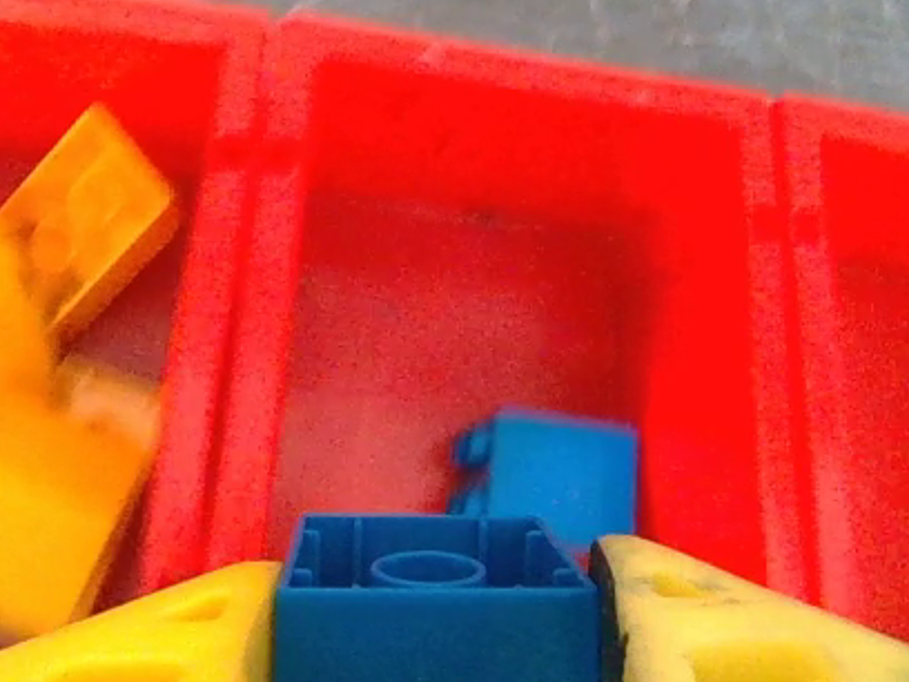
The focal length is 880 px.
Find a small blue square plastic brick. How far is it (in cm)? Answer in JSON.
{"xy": [562, 469], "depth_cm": 22.0}
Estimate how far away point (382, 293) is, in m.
0.258
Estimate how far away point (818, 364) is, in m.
0.192
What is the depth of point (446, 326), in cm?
25.9
